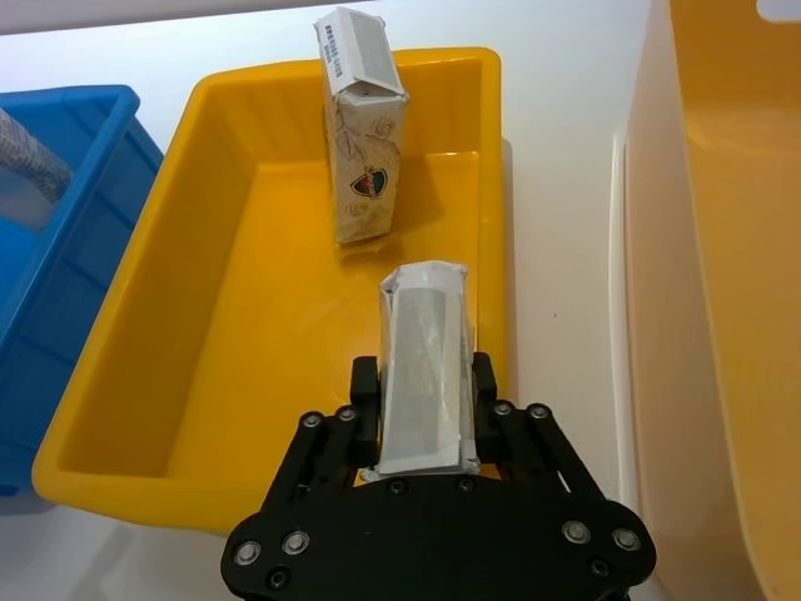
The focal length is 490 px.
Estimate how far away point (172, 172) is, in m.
0.264
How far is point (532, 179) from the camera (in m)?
0.306
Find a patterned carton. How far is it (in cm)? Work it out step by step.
Position in the image: (368, 160)
Endpoints: (327, 126), (402, 119)
Apparent span = sqrt((402 - 327)^2 + (126 - 119)^2) = 75 px
Actual span ≈ 3.4 cm
Depth = focal length * actual span / apparent span = 490 * 3.4 / 75 = 22.2 cm
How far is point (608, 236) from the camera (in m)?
0.281
